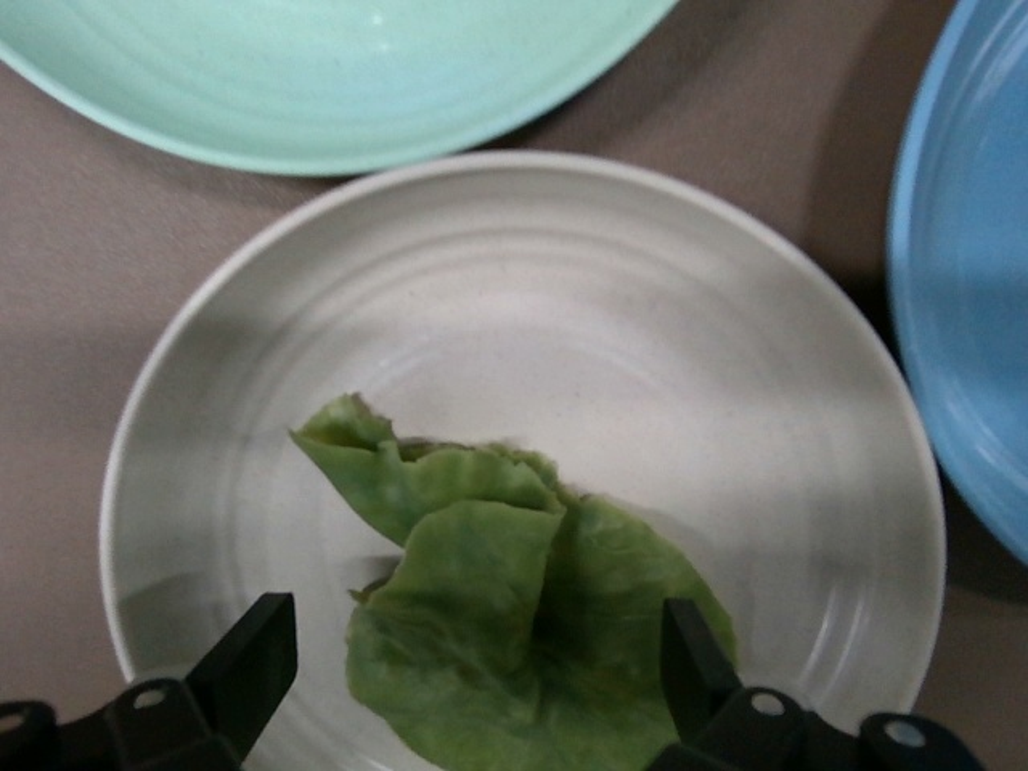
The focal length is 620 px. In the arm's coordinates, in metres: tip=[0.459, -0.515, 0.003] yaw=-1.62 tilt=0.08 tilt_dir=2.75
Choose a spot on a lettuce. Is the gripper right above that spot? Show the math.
Lettuce: pixel (514, 625)
Going straight down, the gripper lands at: (480, 627)
Offset right in the image ≈ 0.010 m
Offset up in the image ≈ 0.007 m
Image right, in the arm's axes = (cos(yaw), sin(yaw)) = (cos(-1.62), sin(-1.62)) = (-0.049, -0.999)
Image up, in the arm's axes = (-sin(yaw), cos(yaw)) = (0.999, -0.049)
Move = offset right * image right + offset up * image up = 0.010 * (-0.049, -0.999) + 0.007 * (0.999, -0.049) = (0.007, -0.010) m
New position = tip + move = (0.459, -0.515) + (0.007, -0.010) = (0.466, -0.525) m
Distance to move = sqrt(0.007^2 + (-0.010)^2) = 0.012 m
Lined up (within 0.02 m)? 0.012 < 0.02, so yes
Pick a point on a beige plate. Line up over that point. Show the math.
Beige plate: pixel (643, 352)
Going straight down, the gripper lands at: (480, 627)
Offset right in the image ≈ 0.043 m
Offset up in the image ≈ 0.072 m
Image right, in the arm's axes = (cos(yaw), sin(yaw)) = (cos(-1.62), sin(-1.62)) = (-0.049, -0.999)
Image up, in the arm's axes = (-sin(yaw), cos(yaw)) = (0.999, -0.049)
Move = offset right * image right + offset up * image up = 0.043 * (-0.049, -0.999) + 0.072 * (0.999, -0.049) = (0.070, -0.046) m
New position = tip + move = (0.459, -0.515) + (0.070, -0.046) = (0.529, -0.561) m
Distance to move = sqrt(0.070^2 + (-0.046)^2) = 0.084 m
Lined up before moving (within 0.02 m)? 0.084 >= 0.02, so no
